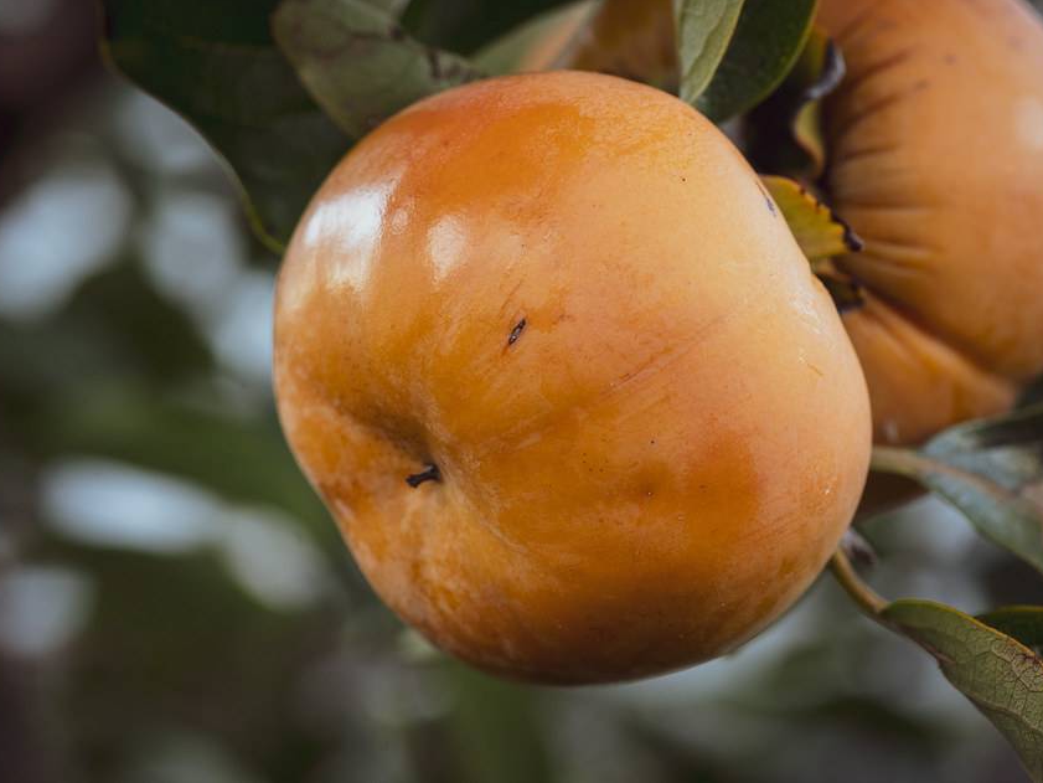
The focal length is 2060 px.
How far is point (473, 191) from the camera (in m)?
0.23
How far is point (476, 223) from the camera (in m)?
0.22
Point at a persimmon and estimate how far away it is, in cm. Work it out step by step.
Pixel: (564, 381)
Edges: (387, 123), (743, 640)
Size in pixels = √((743 − 387)² + (640 − 123)²) = 628 px
True size ≈ 6.9 cm
Depth = focal length × true size ÷ size in pixels = 2060 × 6.9 ÷ 628 = 22.6 cm
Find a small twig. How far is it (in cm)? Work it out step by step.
Pixel: (857, 586)
Edges: (834, 557), (882, 619)
Size in pixels = √((882 − 834)² + (619 − 557)²) = 78 px
True size ≈ 1.0 cm
Depth = focal length × true size ÷ size in pixels = 2060 × 1.0 ÷ 78 = 26.4 cm
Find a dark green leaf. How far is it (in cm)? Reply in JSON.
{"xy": [1013, 694], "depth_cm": 24.3}
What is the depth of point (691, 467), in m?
0.22
